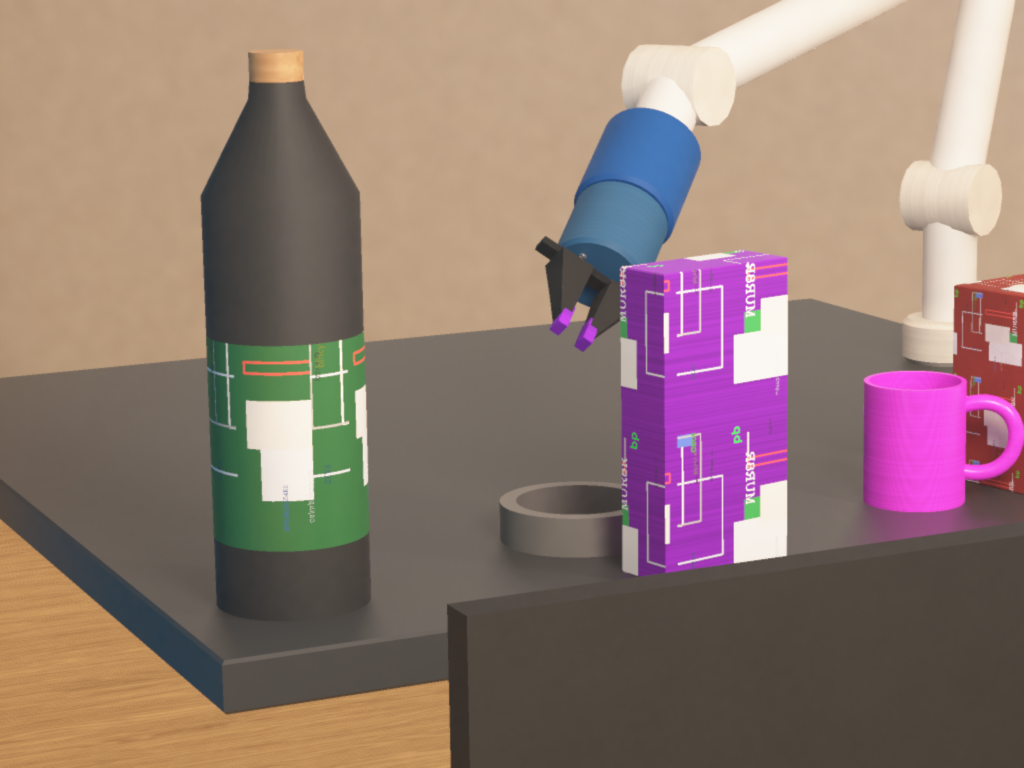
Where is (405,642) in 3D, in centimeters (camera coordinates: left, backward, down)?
(5.8, -146.7, 14.0)

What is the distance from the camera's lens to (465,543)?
1.655 metres

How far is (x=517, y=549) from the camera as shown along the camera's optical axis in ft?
5.364

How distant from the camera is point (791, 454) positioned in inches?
73.94

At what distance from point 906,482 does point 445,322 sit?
3873 mm

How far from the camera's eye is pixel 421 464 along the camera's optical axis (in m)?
1.867

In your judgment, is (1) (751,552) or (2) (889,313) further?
(2) (889,313)

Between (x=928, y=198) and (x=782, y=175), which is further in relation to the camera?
(x=782, y=175)

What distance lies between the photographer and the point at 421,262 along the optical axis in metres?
5.551

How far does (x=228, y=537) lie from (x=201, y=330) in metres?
4.283

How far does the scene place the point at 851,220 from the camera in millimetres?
5236

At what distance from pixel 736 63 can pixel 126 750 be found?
1.900m

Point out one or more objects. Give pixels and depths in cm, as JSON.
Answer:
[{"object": "bottle", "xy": [285, 360], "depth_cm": 146.6}]

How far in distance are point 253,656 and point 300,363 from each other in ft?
0.529

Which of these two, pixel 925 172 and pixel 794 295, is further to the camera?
pixel 794 295

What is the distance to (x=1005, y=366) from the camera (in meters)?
1.750

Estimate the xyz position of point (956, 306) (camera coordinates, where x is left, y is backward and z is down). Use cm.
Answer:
(-29.3, -177.7, -5.1)

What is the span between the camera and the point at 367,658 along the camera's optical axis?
145.9 centimetres
